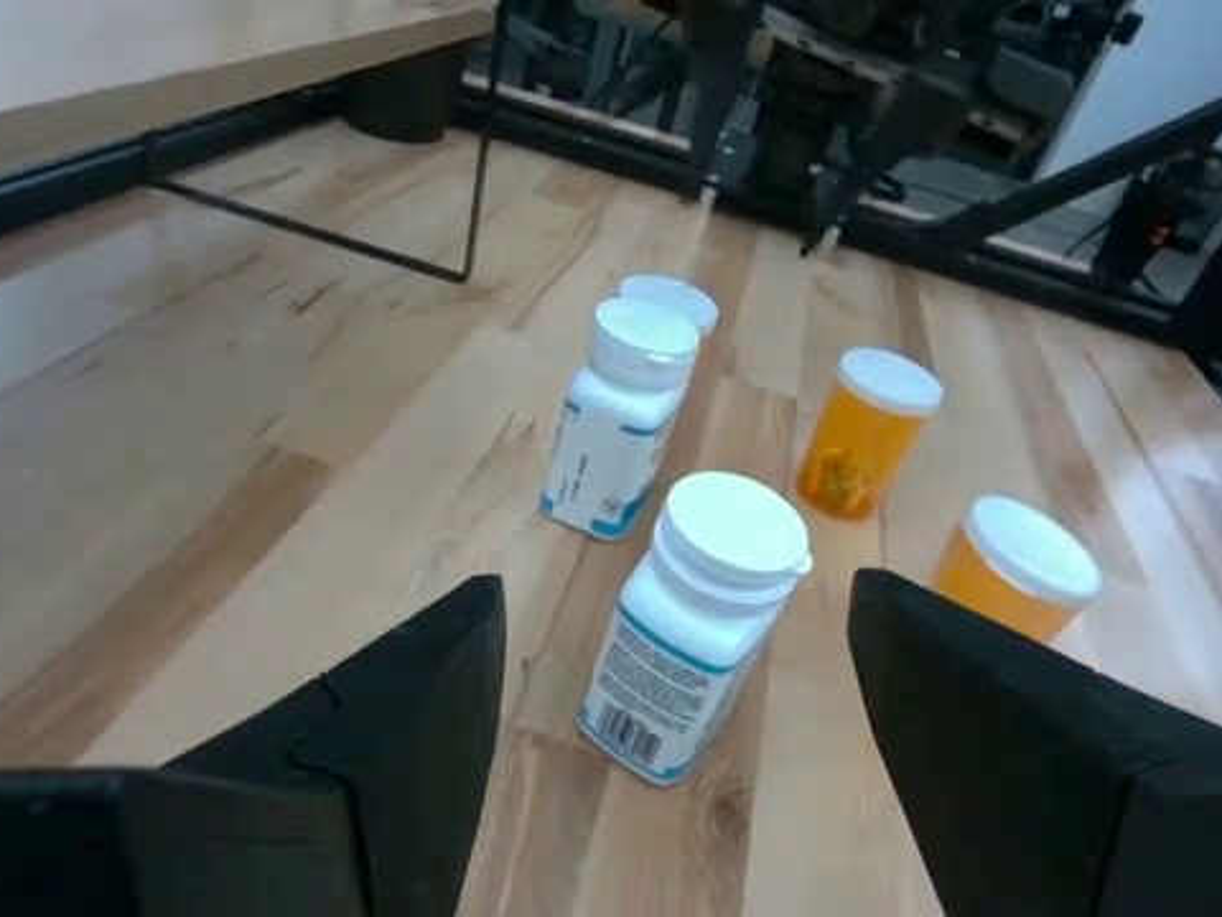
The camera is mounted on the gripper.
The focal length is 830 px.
Prompt: Which is closest to the camera between the white bottle located at 709,587 and the white cap located at 1032,551?
Response: white bottle

Prompt: To grasp the white bottle located at 709,587, what opening width is needed (cm)? Number only.
Response: 4.0

Prompt: Longest visible extent of the white bottle located at 709,587 (cm)? Number only.
Response: 9.0

